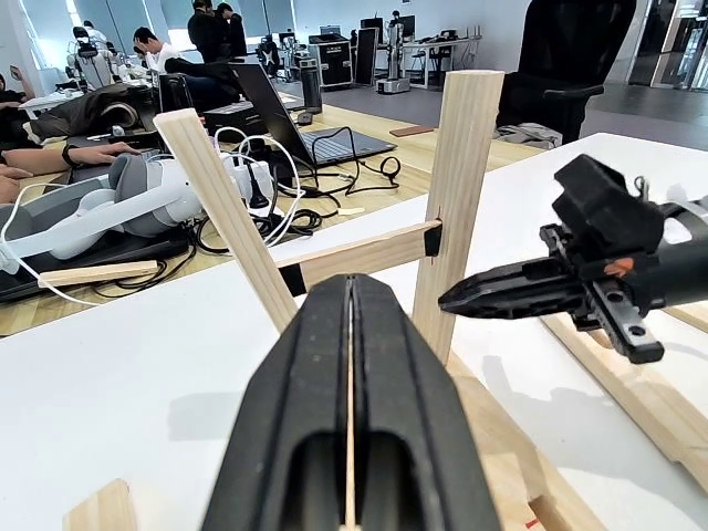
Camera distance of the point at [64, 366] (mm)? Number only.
339
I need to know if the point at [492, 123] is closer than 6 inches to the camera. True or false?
False
